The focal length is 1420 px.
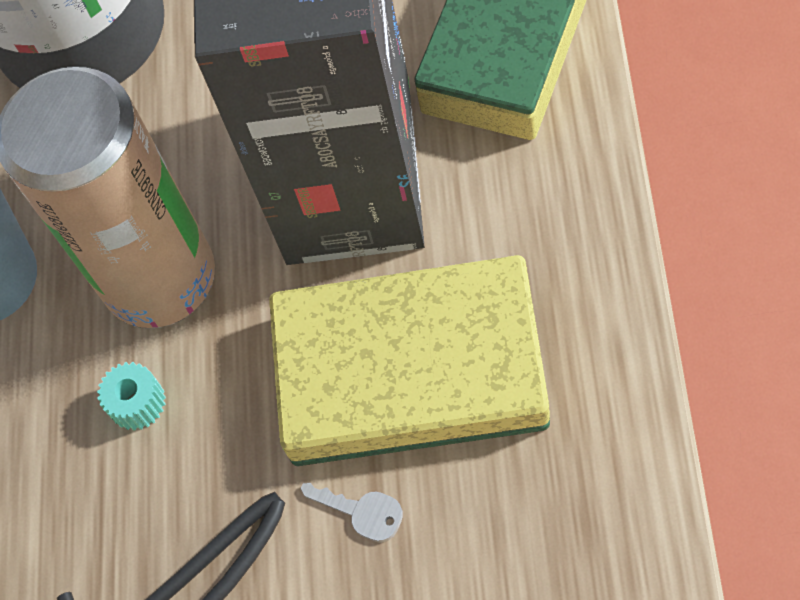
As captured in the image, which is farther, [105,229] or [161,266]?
[161,266]

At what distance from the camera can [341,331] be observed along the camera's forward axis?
59.4cm

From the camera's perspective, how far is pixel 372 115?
20.94 inches

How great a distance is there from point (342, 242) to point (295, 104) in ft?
0.366

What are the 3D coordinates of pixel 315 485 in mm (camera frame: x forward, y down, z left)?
(593, 77, 35)

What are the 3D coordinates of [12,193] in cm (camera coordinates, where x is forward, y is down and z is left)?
(67.2, -5.0, 18.3)

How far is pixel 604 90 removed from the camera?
2.153ft

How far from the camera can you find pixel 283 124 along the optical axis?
533 mm

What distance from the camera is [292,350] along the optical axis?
0.593m

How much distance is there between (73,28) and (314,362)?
19.4 centimetres

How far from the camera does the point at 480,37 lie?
25.29 inches

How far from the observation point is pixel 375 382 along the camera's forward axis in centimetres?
58.3

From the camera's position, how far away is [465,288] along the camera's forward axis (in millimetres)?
595

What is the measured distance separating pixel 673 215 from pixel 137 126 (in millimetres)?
971

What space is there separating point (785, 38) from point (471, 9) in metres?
0.935

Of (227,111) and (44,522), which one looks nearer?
(227,111)
